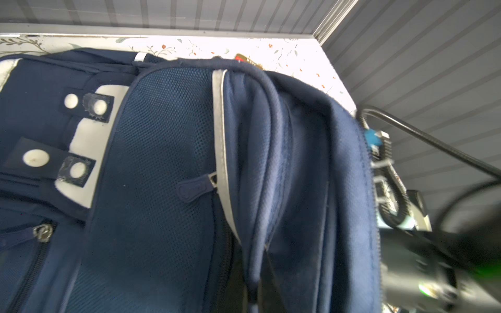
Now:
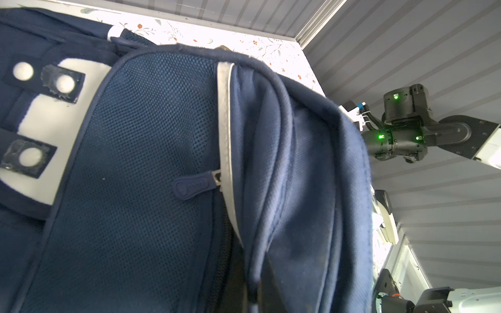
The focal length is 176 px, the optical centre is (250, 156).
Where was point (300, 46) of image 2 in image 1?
[319, 42]
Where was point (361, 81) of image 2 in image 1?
[387, 73]
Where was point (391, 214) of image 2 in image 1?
[426, 216]
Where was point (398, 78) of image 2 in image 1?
[430, 67]
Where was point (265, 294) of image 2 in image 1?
on the gripper
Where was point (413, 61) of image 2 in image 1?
[448, 46]
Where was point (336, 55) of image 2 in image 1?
[358, 47]
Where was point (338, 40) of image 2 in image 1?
[359, 32]
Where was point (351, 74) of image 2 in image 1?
[376, 66]
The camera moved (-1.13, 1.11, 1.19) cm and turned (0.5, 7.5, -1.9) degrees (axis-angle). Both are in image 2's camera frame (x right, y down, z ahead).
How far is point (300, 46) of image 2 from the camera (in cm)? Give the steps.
In image 1: (319, 42)
Lens distortion: small, but non-square pixels can throw off triangulation
Depth by eye ≈ 67.3 cm
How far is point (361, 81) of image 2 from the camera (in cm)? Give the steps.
In image 1: (387, 73)
Lens distortion: small, but non-square pixels can throw off triangulation
Depth by eye ≈ 58.6 cm
